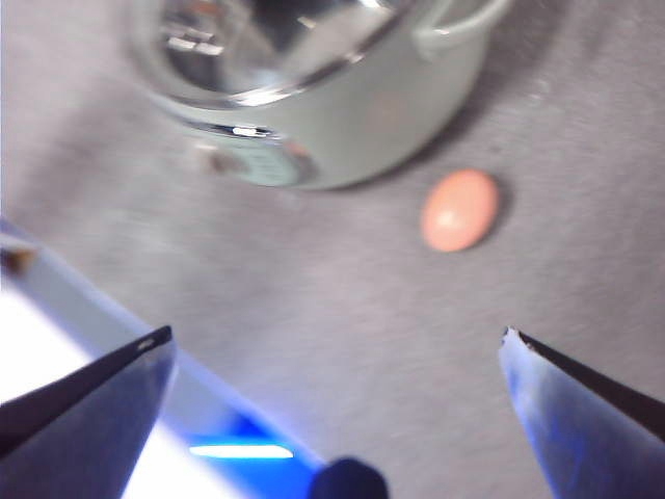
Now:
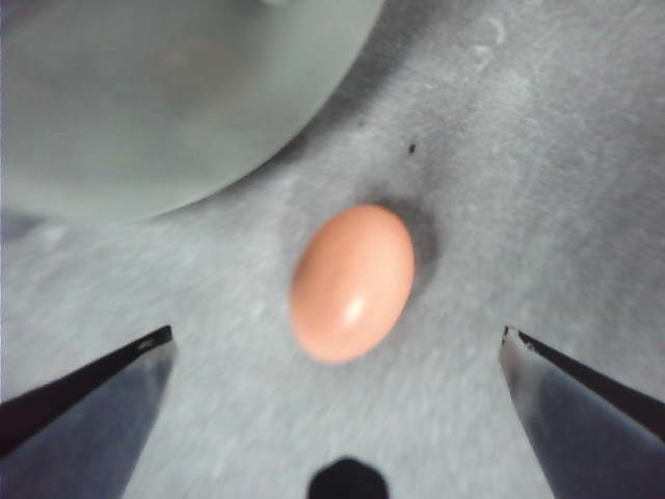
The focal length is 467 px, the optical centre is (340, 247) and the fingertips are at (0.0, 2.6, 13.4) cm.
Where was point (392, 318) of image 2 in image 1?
[480, 230]
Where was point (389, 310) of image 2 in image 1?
[478, 223]
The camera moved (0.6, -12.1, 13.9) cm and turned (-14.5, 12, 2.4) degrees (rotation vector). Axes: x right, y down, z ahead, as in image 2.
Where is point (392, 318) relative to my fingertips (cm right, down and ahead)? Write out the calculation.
In image 1: (480, 230)
Lens distortion: small
With the camera's turn undone = (480, 230) rotated by (14.5, -12, -2.4) degrees = (378, 107)
Disparity in y = 107 − 318 = -211 px
Pixels from centre = 107 − 247 = -140 px
Depth = (focal length × move down − pixels from centre × move ahead) / disparity = (467 × (-12.1) − (-140) × 13.9) / (-211) = (-5650.7 − (-1946)) / (-211) = -3704.7 / (-211) = 17.6 cm
Right of the camera = (x − centre x) × depth / focal length = (392 − 340) × 17.6 / 467 = 2.0 cm
Down from the camera = (y − centre y) × depth / focal length = (318 − 247) × 17.6 / 467 = 2.7 cm
Offset = (right, down, depth) − fingertips = (2.0, 2.7, 17.6) − (0.0, 2.6, 13.4) = (2.0, 0.1, 4.2) cm
If I closed now, would that point be between the fingertips? no
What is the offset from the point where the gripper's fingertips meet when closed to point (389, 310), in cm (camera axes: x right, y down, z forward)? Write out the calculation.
In image 1: (478, 223)
Lens distortion: small
With the camera's turn undone = (478, 223) rotated by (14.5, -12, -2.4) degrees = (376, 99)
Disparity in y = 99 − 310 = -211 px
Pixels from centre = 99 − 247 = -148 px
Depth = (focal length × move down − pixels from centre × move ahead) / disparity = (467 × (-12.1) − (-148) × 13.9) / (-211) = (-5650.7 − (-2057.2)) / (-211) = -3593.5 / (-211) = 17.0 cm
Right of the camera = (x − centre x) × depth / focal length = (389 − 340) × 17.0 / 467 = 1.8 cm
Down from the camera = (y − centre y) × depth / focal length = (310 − 247) × 17.0 / 467 = 2.3 cm
Offset = (right, down, depth) − fingertips = (1.8, 2.3, 17.0) − (0.0, 2.6, 13.4) = (1.8, -0.3, 3.6) cm
If I closed now, would that point be between the fingertips? no
